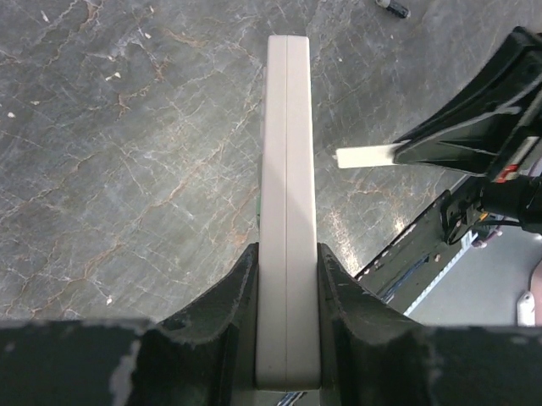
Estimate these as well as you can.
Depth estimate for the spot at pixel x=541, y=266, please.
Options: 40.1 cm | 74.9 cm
74.9 cm
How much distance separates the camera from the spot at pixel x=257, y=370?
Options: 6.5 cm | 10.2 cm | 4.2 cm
10.2 cm
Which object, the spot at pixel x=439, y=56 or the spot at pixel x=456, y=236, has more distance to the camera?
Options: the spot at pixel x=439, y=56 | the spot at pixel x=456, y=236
the spot at pixel x=456, y=236
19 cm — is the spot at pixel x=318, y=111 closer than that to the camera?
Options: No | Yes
No
